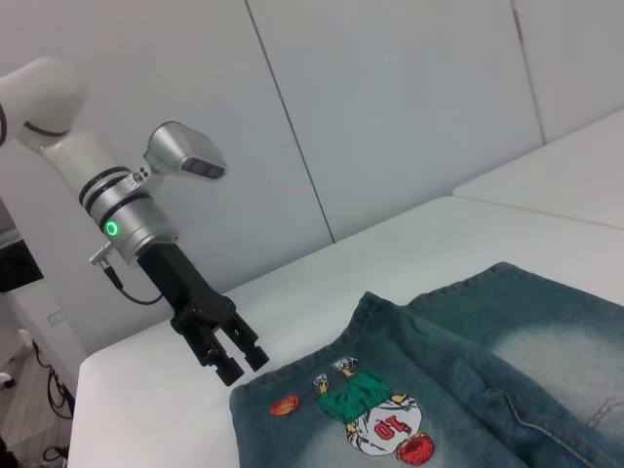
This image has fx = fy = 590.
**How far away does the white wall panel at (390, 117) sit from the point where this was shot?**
About 87.6 cm.

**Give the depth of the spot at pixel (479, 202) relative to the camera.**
About 83.6 cm.

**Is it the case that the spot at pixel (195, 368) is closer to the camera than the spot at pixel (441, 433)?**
No.

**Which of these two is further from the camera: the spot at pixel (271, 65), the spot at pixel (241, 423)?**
The spot at pixel (271, 65).

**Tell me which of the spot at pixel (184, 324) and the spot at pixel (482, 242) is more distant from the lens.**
The spot at pixel (482, 242).

